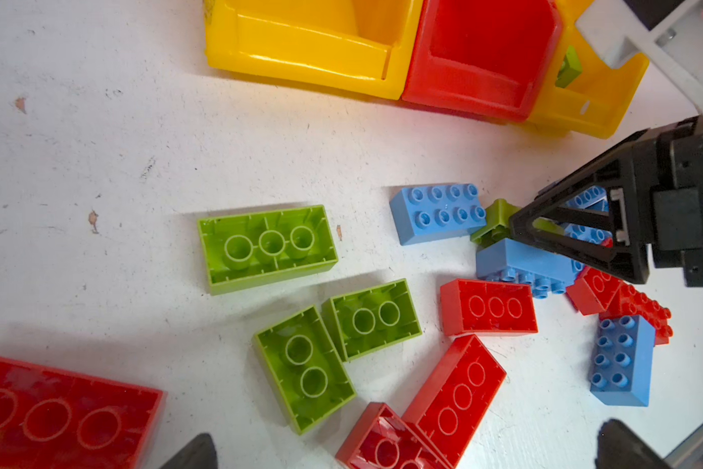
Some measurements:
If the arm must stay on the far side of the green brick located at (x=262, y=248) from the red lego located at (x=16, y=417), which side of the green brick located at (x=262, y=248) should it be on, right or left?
right
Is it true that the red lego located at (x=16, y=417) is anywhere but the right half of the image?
yes
